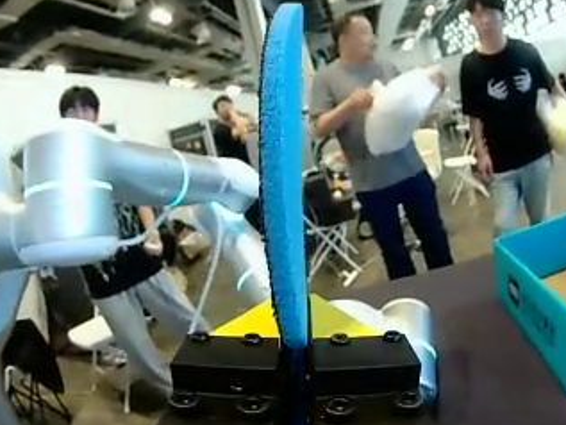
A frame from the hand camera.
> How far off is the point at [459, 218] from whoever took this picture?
340.2 centimetres
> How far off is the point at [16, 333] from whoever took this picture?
157.1 centimetres
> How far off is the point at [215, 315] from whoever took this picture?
283.9 centimetres
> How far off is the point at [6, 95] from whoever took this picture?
263.1 centimetres
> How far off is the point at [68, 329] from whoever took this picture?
269.0 centimetres
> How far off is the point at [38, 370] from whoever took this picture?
154.7 centimetres
